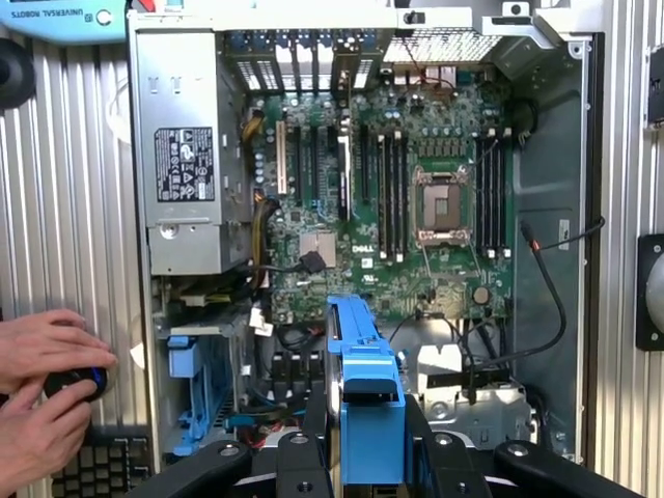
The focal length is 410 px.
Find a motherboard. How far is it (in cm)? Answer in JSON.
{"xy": [388, 178], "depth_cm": 50.6}
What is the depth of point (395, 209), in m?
0.509
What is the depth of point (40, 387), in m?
0.480
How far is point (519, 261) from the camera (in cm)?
50.9
